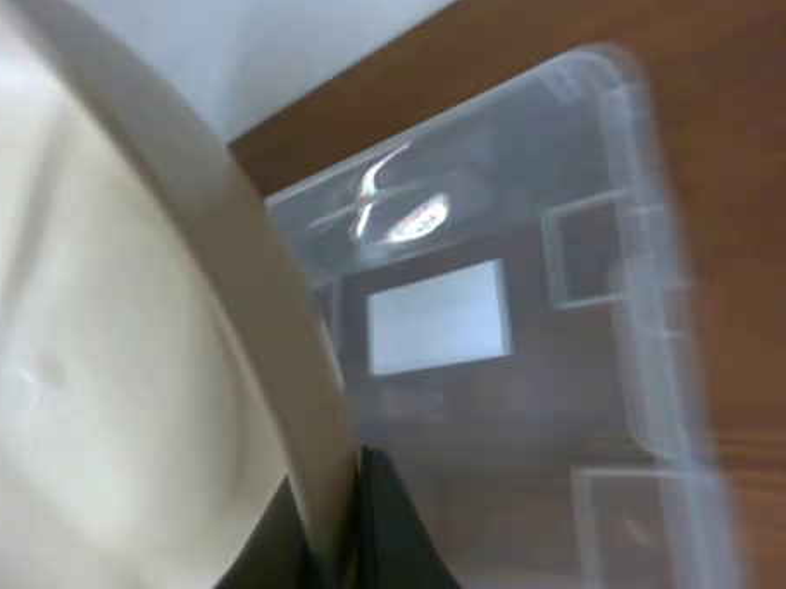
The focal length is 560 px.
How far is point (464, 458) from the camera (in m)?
0.400
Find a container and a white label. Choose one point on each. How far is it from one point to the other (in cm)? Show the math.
Container: at (480, 236), depth ≈ 43.1 cm
White label: at (438, 321), depth ≈ 44.2 cm
Offset in the image plane ≈ 7.2 cm
Depth offset = 44.2 − 43.1 = 1.1 cm
Distance = √(offset in the image plane² + depth offset²) = √(7.2² + 1.1²) = 7.3 cm
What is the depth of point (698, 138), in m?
0.337
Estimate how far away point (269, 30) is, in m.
0.577
